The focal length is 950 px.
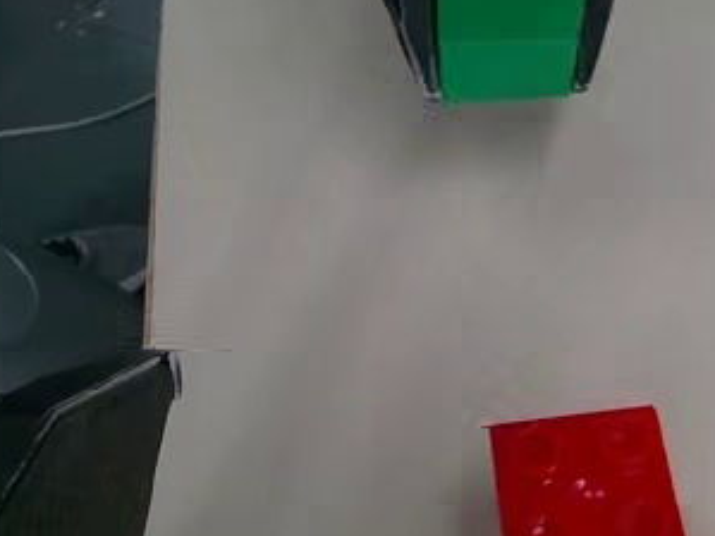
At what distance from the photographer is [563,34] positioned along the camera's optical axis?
20.3cm

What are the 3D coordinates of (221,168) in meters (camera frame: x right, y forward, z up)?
(-0.037, 0.264, 0.027)

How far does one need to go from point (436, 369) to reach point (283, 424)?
3.7 centimetres

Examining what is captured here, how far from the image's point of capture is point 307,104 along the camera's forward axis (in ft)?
0.905

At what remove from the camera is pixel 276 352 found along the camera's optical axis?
0.226 meters

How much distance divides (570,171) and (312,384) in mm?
87

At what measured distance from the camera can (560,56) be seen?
208mm

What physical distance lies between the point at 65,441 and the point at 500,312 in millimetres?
158

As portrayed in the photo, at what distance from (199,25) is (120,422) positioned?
237 millimetres

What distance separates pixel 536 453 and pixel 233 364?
8.6 cm

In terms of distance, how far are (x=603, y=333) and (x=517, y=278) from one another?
0.084 ft

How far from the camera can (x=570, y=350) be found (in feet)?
0.700

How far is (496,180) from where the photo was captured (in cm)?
24.6

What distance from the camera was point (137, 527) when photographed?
0.092m

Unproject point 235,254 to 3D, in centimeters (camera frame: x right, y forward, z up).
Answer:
(-3.1, 24.5, 0.3)

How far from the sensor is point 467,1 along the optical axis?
0.197 meters

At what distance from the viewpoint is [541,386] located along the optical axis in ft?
0.686

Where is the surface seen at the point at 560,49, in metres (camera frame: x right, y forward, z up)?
(0.045, 0.206, 0.048)
